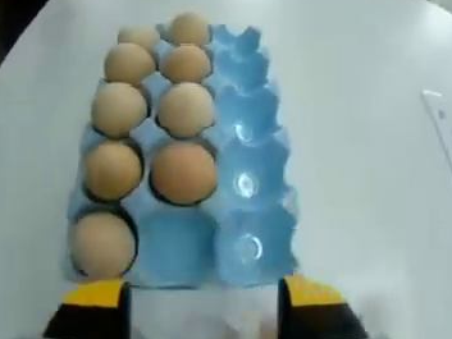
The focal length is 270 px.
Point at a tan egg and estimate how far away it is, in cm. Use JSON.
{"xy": [114, 165], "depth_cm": 15.0}
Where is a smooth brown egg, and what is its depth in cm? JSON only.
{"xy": [188, 63], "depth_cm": 19.6}
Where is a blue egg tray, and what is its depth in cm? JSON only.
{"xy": [231, 239], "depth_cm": 15.3}
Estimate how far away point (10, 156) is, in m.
0.21
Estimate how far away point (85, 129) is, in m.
0.18
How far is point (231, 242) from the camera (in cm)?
15.2
